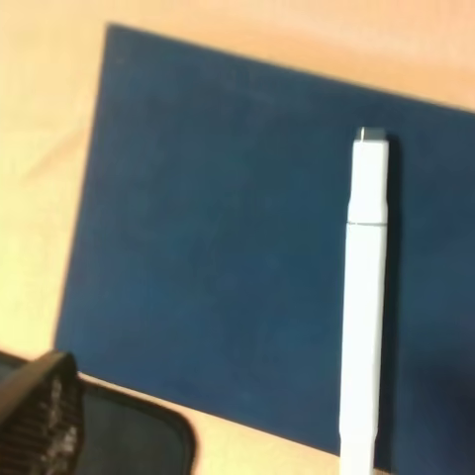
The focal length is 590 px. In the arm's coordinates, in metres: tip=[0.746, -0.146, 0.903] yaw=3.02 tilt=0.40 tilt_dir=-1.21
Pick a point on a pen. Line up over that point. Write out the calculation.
Pen: pixel (365, 297)
Going straight down, the gripper lands at: (353, 307)
Offset right in the picture ≈ 0.004 m
Offset up in the picture ≈ 0.005 m
Picture right, in the arm's axes = (cos(yaw), sin(yaw)) = (cos(3.02), sin(3.02)) = (-0.993, 0.121)
Picture up, in the arm's axes = (-sin(yaw), cos(yaw)) = (-0.121, -0.993)
Move = offset right · picture right + offset up · picture up = 0.004 · (-0.993, 0.121) + 0.005 · (-0.121, -0.993) = (-0.005, -0.004) m
Target = tip + move = (0.746, -0.146) + (-0.005, -0.004) = (0.741, -0.150) m
Length of the move = √((-0.005)² + (-0.004)²) = 0.006 m
Lined up before moving (within 0.02 m)? 0.006 < 0.02, so yes
